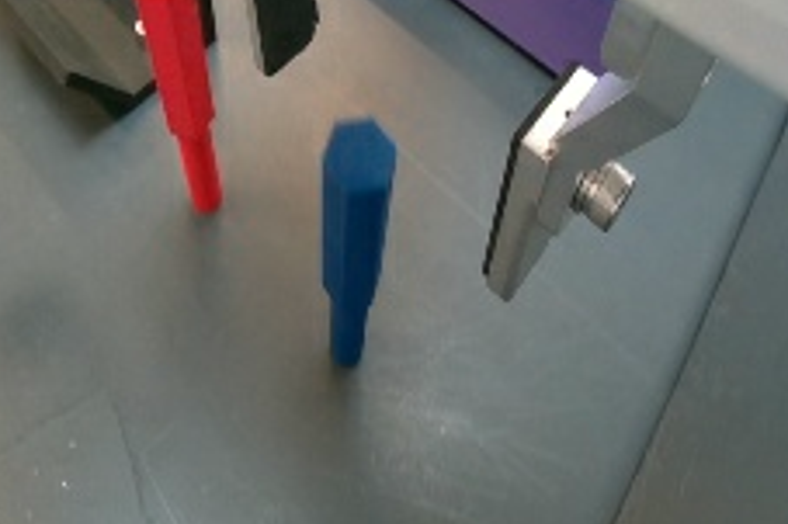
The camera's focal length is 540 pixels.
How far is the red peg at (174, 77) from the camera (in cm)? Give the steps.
Actual size ≈ 1.9 cm
Edge pixels: (156, 82), (207, 69)
Size in the image = sqrt((207 - 156)^2 + (82 - 69)^2) = 53 px
Depth = focal length * actual size / size in the image = 540 * 1.9 / 53 = 19.4 cm
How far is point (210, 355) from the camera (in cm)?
23.8
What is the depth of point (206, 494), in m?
0.214
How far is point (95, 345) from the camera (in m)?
0.237
